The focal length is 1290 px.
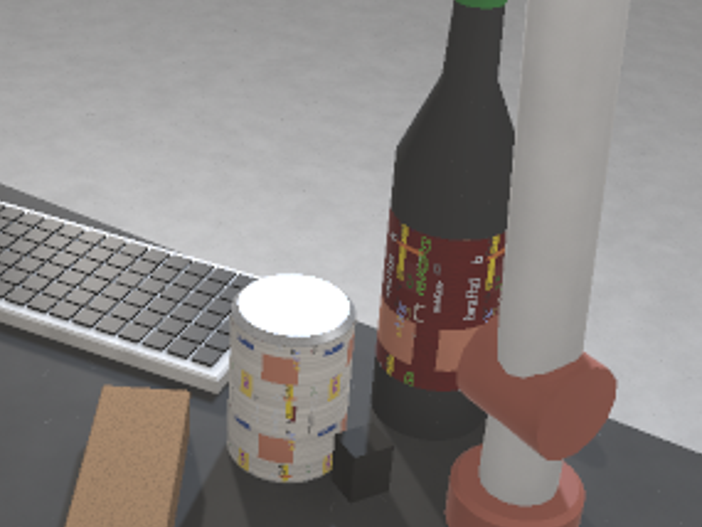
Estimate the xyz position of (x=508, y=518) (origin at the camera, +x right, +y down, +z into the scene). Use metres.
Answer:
(0.087, 0.142, 0.728)

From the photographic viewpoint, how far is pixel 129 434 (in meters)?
0.764

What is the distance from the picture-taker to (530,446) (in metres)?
0.705

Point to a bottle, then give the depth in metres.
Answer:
[447,222], 0.752 metres

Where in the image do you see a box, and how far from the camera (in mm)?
[129,488], 723 mm

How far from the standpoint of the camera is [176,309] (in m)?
0.911

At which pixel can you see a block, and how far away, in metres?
(360, 461), 0.765 metres

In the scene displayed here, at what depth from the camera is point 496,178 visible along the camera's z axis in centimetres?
74.3

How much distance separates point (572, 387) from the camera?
2.245 ft

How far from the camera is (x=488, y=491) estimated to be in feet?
2.441

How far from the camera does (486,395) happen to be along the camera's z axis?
710mm

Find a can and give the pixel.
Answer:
(289,375)

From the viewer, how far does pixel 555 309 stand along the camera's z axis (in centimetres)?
66.4
